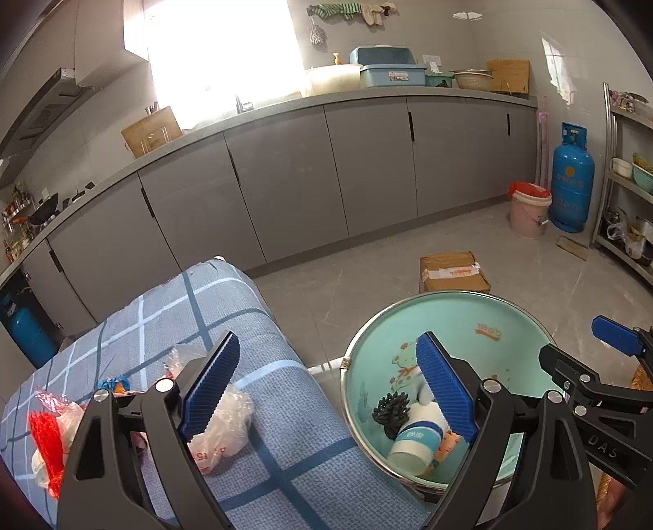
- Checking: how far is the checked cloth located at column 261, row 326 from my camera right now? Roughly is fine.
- The estimated depth of the checked cloth located at column 261, row 326 from the camera is 11 inches.
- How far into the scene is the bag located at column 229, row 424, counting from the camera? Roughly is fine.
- Looking through the camera, the bag located at column 229, row 424 is about 6 inches away.
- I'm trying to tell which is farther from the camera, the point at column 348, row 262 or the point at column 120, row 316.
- Comparing how far the point at column 348, row 262 and the point at column 120, row 316 are from the camera, the farther is the point at column 348, row 262.
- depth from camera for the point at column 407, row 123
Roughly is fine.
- The estimated depth of the point at column 407, row 123 from the camera is 40 inches.
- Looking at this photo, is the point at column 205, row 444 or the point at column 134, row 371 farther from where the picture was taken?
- Of the two, the point at column 205, row 444 and the point at column 134, row 371, the farther is the point at column 134, row 371.
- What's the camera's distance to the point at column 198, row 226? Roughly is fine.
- The point at column 198, row 226 is at a depth of 40 inches.
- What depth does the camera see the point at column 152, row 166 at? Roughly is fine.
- The camera is separated from the point at column 152, row 166 by 32 inches.
